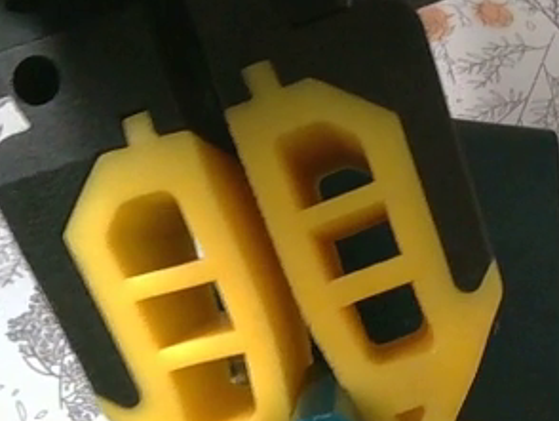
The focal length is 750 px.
How much distance separates the camera from pixel (x=375, y=378) in cm? Reply in plain English. -> The distance between the lens and pixel (x=375, y=378) is 11.1 cm.
How far away from the viewer does pixel (x=295, y=103) sit in cm? Reply in plain English. -> In this image, the depth of pixel (x=295, y=103) is roughly 10.1 cm.
Checking: how far is pixel (x=120, y=46) from pixel (x=217, y=300) in cm? Reply in plain English. -> Pixel (x=120, y=46) and pixel (x=217, y=300) are 4.0 cm apart.
